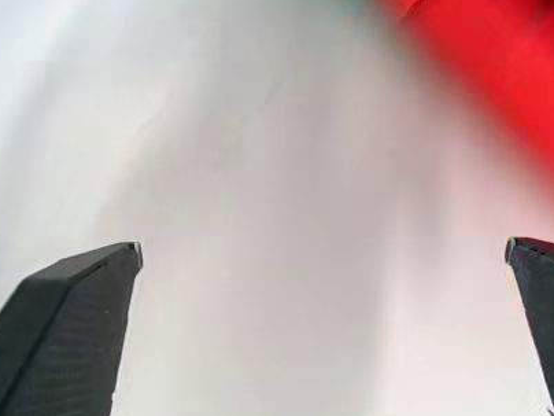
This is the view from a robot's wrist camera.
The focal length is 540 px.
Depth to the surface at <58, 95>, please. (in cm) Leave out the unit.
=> 20.2
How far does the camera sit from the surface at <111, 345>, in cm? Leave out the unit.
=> 9.0
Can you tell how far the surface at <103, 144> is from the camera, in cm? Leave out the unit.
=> 19.2
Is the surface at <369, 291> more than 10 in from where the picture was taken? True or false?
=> false
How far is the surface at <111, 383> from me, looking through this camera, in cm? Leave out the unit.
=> 8.9
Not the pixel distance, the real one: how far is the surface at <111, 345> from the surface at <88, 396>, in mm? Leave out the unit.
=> 12
